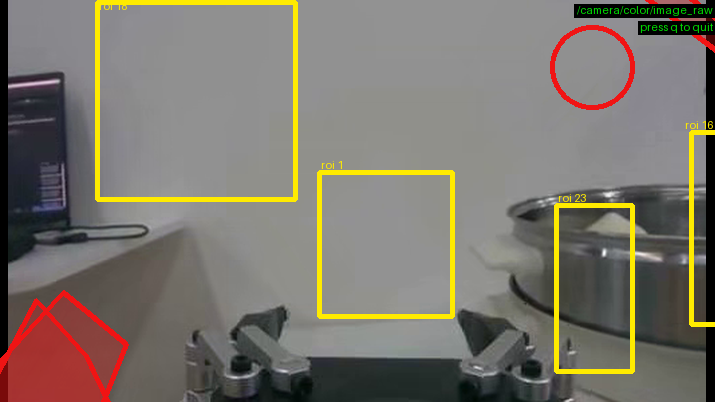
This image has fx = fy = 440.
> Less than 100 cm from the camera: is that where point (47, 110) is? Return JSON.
{"value": true}
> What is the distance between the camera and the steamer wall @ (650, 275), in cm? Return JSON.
{"value_cm": 29.1}
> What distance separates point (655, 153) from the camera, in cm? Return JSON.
{"value_cm": 68.7}
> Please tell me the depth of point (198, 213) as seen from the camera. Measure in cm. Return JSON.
{"value_cm": 76.2}
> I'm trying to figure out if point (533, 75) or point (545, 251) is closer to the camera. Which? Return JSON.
{"value": "point (545, 251)"}
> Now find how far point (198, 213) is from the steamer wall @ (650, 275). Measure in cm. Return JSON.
{"value_cm": 66.6}
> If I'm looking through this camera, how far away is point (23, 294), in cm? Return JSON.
{"value_cm": 79.6}
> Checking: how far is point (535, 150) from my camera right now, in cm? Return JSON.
{"value_cm": 70.6}
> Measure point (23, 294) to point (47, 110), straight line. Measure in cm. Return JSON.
{"value_cm": 33.9}
